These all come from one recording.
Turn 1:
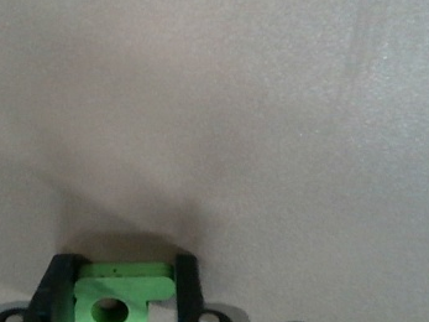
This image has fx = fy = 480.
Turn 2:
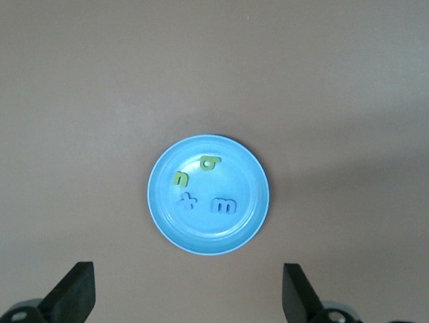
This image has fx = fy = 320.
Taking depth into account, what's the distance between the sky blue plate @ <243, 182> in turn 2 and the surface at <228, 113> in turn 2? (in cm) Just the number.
11.8

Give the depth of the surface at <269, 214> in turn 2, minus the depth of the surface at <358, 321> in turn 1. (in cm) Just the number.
37.4

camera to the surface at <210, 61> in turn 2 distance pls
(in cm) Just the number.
52.3

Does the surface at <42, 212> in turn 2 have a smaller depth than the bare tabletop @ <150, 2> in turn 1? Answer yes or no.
no

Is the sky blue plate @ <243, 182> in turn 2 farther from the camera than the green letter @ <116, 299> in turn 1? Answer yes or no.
yes

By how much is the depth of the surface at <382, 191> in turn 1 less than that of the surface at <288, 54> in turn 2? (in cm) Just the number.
35.7

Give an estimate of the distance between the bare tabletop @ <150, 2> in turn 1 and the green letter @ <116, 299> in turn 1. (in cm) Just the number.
9.4

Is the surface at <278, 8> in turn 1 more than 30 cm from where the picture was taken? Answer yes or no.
no

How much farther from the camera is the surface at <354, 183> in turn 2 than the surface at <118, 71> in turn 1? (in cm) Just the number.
39.0

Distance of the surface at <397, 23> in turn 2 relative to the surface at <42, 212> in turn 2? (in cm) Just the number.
67.7

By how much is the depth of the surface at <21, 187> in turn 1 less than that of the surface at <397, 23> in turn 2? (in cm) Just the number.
35.0

